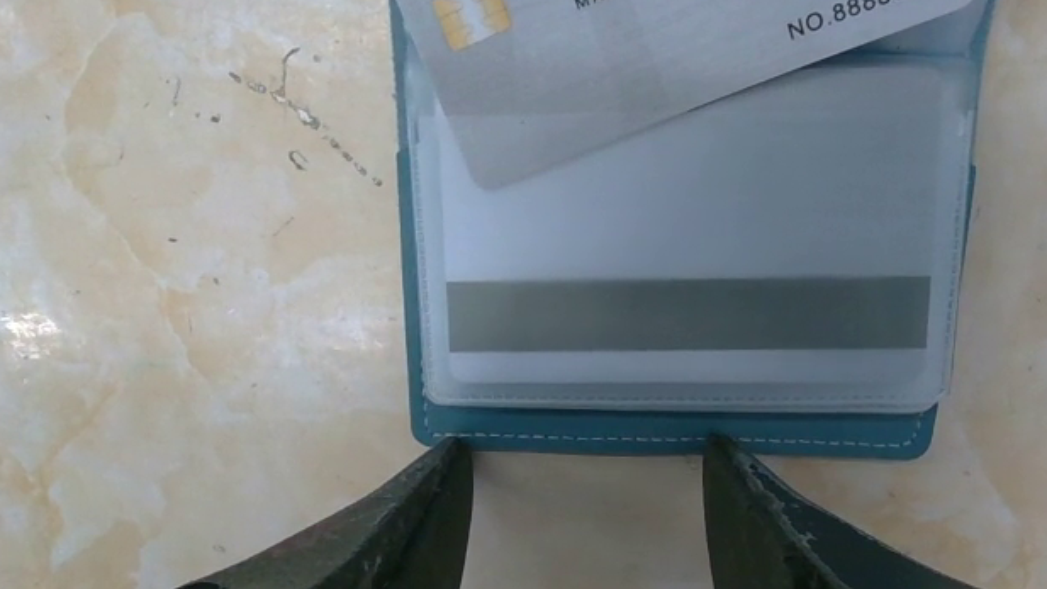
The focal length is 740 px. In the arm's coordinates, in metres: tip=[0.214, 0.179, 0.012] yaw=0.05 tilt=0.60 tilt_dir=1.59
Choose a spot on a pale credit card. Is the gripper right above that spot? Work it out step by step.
Pale credit card: at (582, 34)
Where the gripper would land: (586, 450)
Gap right in the picture ≈ 0.000 m
Gap up in the picture ≈ 0.077 m
Picture right, in the arm's axes = (cos(yaw), sin(yaw)) = (cos(0.05), sin(0.05)) = (0.999, 0.050)
Picture up, in the arm's axes = (-sin(yaw), cos(yaw)) = (-0.050, 0.999)
Move = gap right × picture right + gap up × picture up = 0.000 × (0.999, 0.050) + 0.077 × (-0.050, 0.999) = (-0.004, 0.077) m
New position = tip + move = (0.214, 0.179) + (-0.004, 0.077) = (0.210, 0.256) m
Length of the move = √((-0.004)² + 0.077²) = 0.077 m
Lined up (within 0.02 m)? 0.077 ≥ 0.02, so no
